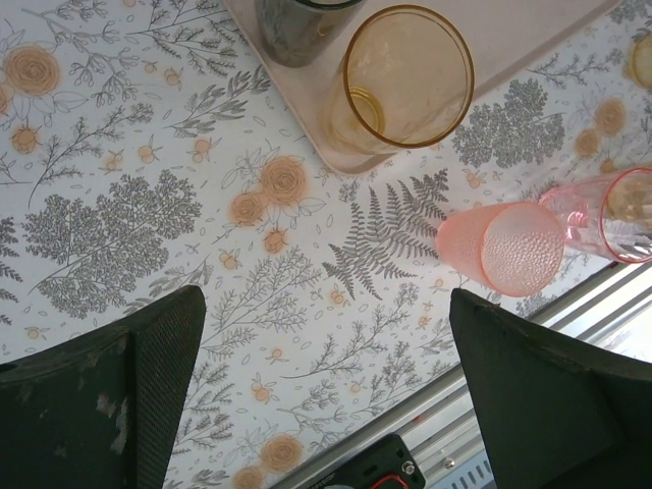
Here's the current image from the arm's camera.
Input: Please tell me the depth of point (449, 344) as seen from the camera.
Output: Depth: 16.5 inches.
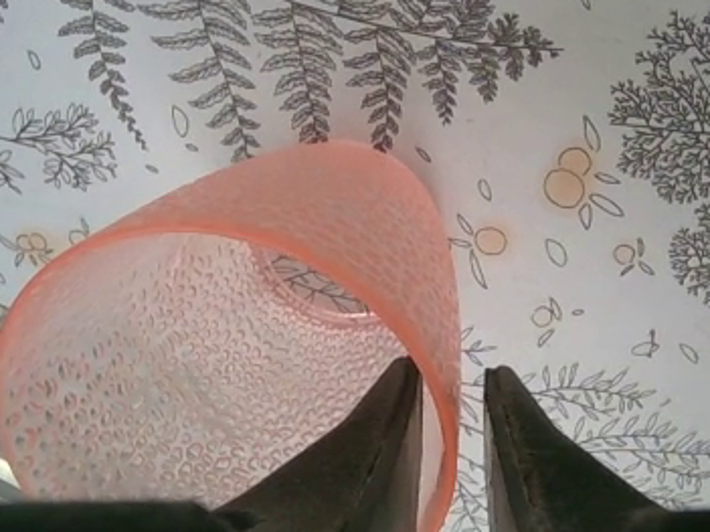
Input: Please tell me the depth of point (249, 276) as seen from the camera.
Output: Depth: 8.5 inches.
